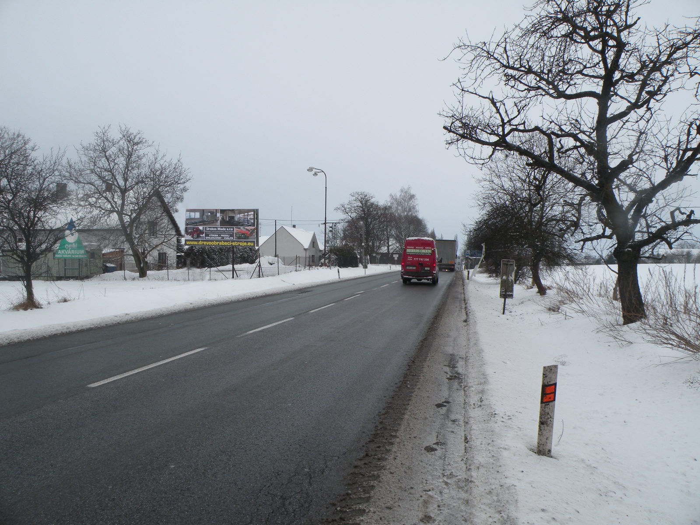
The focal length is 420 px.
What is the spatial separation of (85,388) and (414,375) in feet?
14.5

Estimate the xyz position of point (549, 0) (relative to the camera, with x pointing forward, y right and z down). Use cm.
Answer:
(739, 356, -467)

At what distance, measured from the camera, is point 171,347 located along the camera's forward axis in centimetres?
771

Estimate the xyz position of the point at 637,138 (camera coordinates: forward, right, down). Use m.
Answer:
(7.73, 5.35, -2.30)

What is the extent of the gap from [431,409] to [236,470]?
239 cm

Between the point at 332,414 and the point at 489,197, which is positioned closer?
the point at 332,414

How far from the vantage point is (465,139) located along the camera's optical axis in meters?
8.39

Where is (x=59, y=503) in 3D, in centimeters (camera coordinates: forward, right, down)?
(282, -198, 164)

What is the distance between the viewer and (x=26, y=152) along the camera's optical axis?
12266 millimetres

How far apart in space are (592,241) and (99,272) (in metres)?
40.4

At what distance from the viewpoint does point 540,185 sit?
8.34m

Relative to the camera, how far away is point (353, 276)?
39.3 metres

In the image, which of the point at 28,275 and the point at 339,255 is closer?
the point at 28,275

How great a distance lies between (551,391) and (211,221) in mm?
36604

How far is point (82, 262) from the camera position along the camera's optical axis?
119 feet

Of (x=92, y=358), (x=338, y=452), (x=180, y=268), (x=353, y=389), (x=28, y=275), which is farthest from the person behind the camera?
(x=180, y=268)

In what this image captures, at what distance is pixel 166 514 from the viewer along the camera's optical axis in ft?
8.96

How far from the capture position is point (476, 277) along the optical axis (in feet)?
129

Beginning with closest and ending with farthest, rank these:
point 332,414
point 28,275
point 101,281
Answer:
point 332,414 → point 28,275 → point 101,281

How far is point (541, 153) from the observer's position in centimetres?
905

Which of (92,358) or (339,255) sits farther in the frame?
(339,255)

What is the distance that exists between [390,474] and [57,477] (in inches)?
100

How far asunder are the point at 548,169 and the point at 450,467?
251 inches
